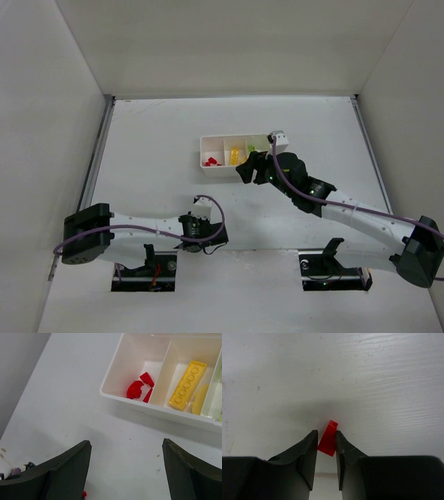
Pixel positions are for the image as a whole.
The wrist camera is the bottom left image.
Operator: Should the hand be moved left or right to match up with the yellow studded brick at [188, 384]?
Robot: right
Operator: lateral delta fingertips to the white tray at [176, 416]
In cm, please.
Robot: right by 6.8
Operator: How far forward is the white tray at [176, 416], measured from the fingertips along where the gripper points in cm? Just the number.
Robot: 8.5
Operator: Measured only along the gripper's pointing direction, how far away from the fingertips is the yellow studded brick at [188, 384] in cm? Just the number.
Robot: 18.0
